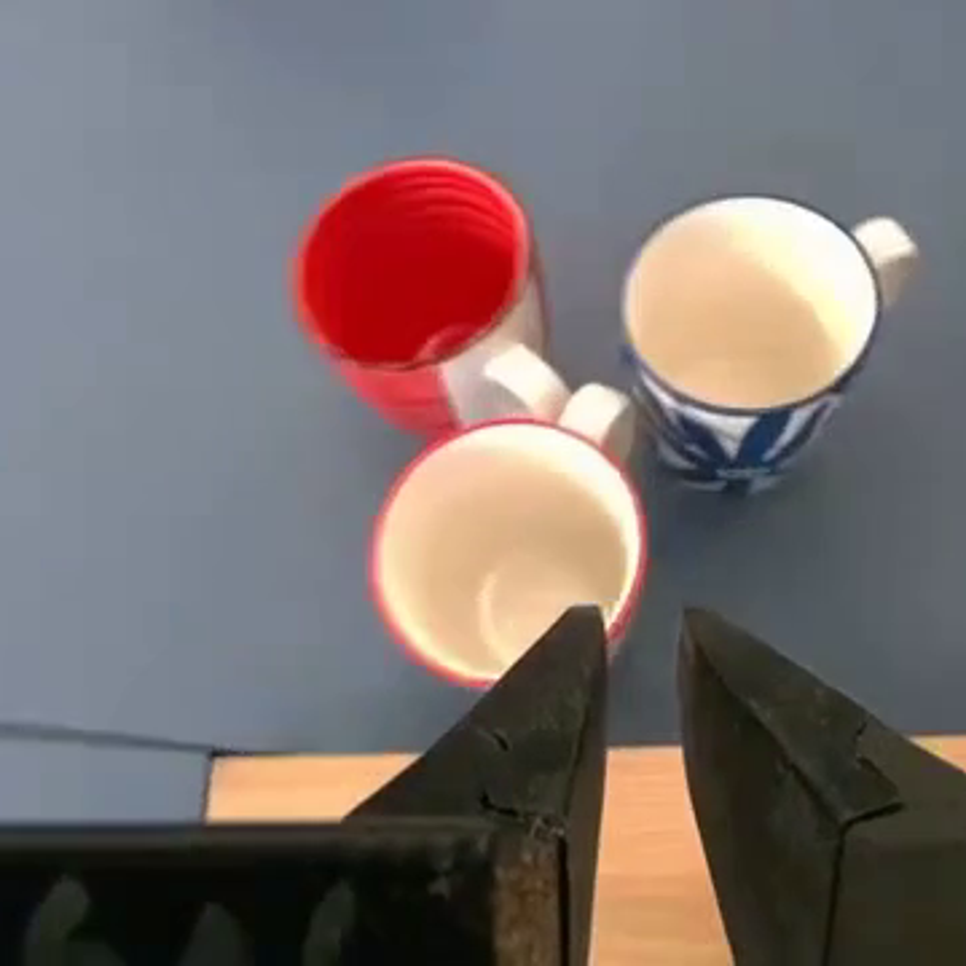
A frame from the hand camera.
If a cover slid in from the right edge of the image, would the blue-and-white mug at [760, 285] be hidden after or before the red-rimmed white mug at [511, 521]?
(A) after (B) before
B
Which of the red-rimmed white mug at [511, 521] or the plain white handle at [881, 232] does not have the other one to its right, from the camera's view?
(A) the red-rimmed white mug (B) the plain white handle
B
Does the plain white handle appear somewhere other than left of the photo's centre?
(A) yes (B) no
A
